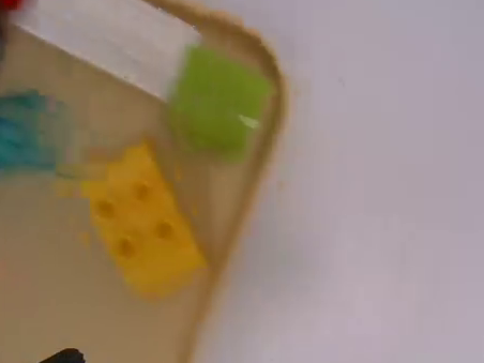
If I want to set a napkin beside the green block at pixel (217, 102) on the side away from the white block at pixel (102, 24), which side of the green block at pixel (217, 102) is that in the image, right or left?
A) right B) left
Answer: A
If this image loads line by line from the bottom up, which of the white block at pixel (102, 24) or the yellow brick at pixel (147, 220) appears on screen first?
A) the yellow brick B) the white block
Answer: A
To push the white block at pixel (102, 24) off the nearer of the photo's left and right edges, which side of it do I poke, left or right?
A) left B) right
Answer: B
